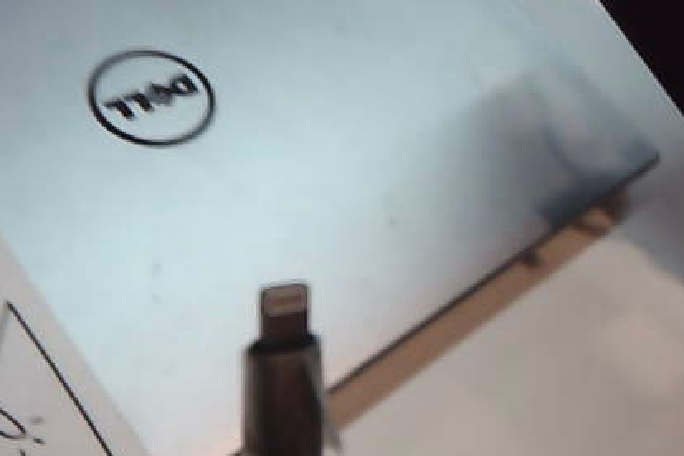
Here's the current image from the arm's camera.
Q: how far between the Dell logo near (147,95) and the silver-grey laptop near (199,91)
Measure in millimetres. Roughly is fine.
A: They're about 17 mm apart.
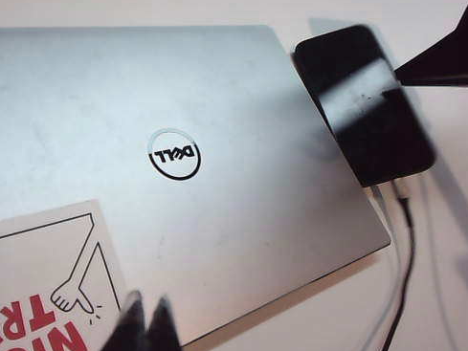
Q: how far between the Dell logo near (173,150) and the laptop near (189,128)
Measure in millimetres. Roughly is fine.
A: They're about 25 mm apart.
